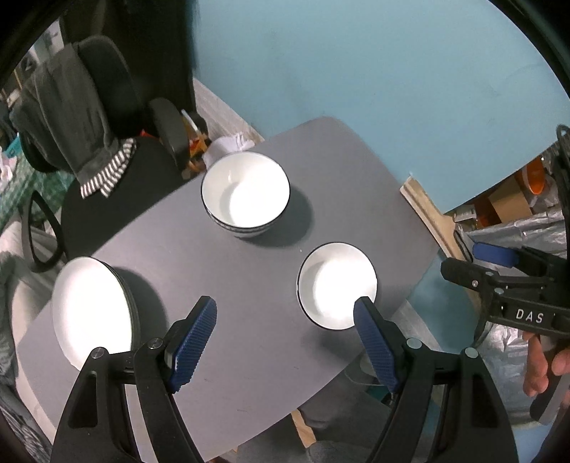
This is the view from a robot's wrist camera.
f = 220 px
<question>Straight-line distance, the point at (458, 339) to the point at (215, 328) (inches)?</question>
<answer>It comes to 28.8 in.</answer>
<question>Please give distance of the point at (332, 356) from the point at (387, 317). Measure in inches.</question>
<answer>4.3 in or so.</answer>
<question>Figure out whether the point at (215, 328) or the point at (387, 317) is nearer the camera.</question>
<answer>That's the point at (215, 328).</answer>
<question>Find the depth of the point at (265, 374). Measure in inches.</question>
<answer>Its depth is about 9.8 in.</answer>
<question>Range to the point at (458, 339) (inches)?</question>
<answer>I'd say 19.2 in.</answer>
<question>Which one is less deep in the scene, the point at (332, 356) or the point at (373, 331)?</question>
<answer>The point at (373, 331) is closer.</answer>
